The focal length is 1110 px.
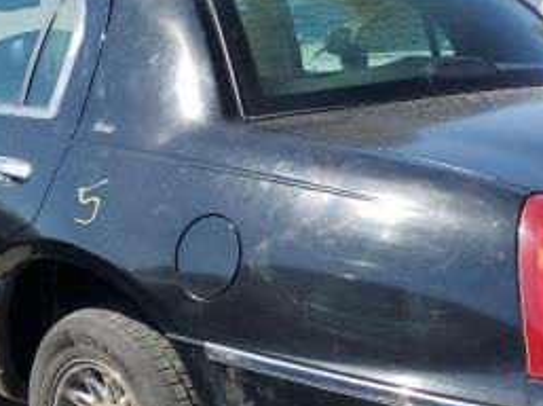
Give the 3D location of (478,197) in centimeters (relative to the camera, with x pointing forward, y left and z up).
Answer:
(223, -41, 1)

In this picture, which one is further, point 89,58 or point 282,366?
point 89,58

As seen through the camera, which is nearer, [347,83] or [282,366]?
[282,366]

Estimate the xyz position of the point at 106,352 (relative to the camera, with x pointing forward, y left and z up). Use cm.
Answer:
(278, 41, -37)

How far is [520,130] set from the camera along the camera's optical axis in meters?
2.58

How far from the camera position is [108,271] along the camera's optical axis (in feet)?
9.01

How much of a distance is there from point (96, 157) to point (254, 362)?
75 cm

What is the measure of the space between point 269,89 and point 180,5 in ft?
1.13

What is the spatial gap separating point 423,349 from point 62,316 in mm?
1365

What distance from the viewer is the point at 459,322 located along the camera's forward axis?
2.19 meters

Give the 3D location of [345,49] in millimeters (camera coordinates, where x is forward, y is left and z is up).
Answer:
(3097, -204, 419)

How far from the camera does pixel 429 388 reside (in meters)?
2.20

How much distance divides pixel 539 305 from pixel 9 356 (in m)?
1.71

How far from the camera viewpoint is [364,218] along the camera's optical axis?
231 cm

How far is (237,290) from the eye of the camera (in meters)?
2.47

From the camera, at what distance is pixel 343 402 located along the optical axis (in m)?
2.30

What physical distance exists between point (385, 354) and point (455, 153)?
0.46 m

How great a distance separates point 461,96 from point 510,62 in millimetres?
408

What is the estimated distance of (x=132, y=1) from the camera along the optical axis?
301 cm

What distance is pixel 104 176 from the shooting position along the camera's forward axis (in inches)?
111
